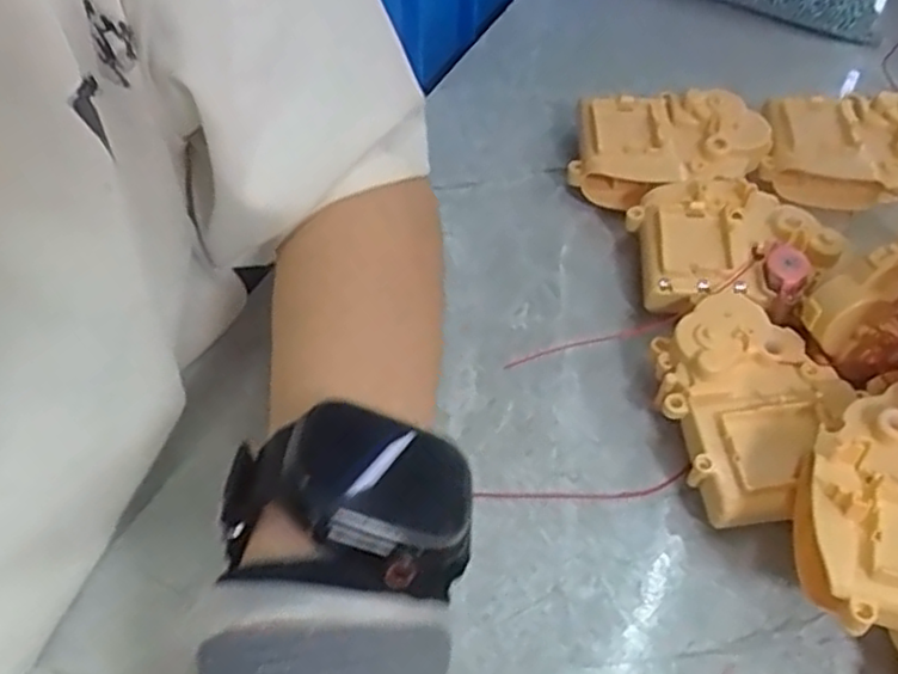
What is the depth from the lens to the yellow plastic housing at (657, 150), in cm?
43.8
